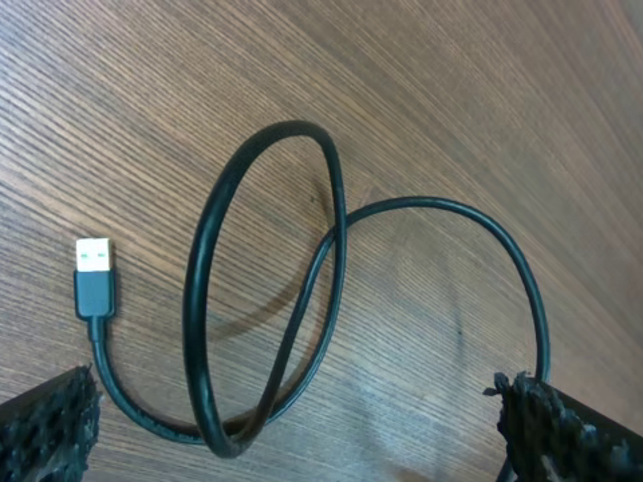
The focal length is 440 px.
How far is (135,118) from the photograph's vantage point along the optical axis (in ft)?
0.584

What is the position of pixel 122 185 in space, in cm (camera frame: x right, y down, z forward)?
(-8.2, -2.3, 17.6)

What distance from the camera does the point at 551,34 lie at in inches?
12.87

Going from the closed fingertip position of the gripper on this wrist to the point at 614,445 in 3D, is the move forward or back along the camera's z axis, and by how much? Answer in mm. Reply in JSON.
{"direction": "back", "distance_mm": 28}

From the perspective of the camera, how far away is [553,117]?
1.090 feet

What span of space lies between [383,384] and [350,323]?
0.152ft

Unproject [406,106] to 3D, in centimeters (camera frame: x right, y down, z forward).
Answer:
(4.9, -7.9, 25.5)

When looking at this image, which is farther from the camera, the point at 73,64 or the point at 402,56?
the point at 402,56

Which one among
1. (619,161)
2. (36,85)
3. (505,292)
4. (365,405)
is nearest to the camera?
(36,85)

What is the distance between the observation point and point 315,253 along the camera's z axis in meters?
0.225

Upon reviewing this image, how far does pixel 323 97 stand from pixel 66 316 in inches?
6.16

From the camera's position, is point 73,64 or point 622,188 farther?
point 622,188

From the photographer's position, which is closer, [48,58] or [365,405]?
[48,58]

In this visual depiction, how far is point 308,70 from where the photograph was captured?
0.722 ft

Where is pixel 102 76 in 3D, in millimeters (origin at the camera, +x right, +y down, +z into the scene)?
(-88, -66, 171)

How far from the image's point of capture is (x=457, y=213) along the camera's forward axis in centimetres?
28.1

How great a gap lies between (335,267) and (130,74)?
0.426ft

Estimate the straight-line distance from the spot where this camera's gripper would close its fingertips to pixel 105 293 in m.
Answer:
0.110

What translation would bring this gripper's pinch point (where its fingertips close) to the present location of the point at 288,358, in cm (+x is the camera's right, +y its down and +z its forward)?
(-1.3, 2.4, 12.0)

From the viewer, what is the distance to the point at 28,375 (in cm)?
16.1

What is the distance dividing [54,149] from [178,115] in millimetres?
51

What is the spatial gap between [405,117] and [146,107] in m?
0.144

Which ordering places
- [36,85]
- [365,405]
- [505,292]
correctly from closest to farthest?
[36,85], [365,405], [505,292]

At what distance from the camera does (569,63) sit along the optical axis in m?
0.341

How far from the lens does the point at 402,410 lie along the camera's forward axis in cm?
26.3

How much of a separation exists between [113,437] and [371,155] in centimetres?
18.5

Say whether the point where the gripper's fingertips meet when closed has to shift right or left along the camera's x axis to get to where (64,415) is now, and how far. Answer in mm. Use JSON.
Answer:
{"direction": "left", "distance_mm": 46}
